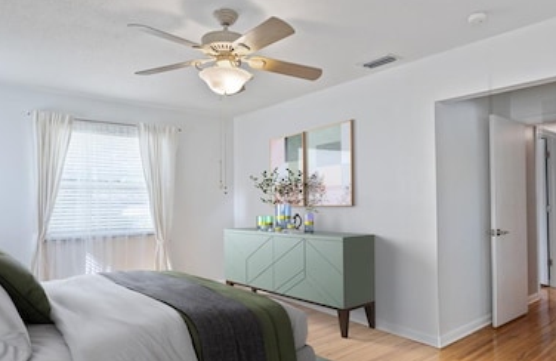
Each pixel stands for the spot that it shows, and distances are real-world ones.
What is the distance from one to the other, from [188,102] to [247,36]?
9.60 ft

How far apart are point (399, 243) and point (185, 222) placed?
9.75ft

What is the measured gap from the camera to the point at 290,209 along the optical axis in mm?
4726

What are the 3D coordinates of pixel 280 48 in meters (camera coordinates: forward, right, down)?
(3.24, 0.03, -1.03)

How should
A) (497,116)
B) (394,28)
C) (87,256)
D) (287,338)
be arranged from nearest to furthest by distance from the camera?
1. (287,338)
2. (394,28)
3. (497,116)
4. (87,256)

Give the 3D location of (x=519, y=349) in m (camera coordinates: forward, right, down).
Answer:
(3.12, 2.00, 1.40)

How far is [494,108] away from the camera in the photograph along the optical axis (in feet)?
13.0

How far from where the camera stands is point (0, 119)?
435 centimetres

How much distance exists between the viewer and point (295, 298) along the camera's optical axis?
4.06m

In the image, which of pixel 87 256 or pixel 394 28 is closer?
pixel 394 28

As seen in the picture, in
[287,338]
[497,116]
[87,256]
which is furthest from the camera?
[87,256]

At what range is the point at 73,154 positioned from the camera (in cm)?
471

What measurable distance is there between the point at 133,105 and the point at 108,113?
313 millimetres

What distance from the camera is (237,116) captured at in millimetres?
5916

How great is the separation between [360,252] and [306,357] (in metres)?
1.56

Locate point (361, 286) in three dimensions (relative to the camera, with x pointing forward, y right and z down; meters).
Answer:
(3.65, 0.79, 0.99)

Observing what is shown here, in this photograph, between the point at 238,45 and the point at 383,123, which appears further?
the point at 383,123

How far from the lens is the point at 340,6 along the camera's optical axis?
101 inches

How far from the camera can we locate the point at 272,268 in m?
4.35

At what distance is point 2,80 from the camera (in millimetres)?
4257

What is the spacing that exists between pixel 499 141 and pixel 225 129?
11.8ft

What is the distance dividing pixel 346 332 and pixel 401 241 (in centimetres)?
97

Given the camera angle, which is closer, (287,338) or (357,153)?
(287,338)
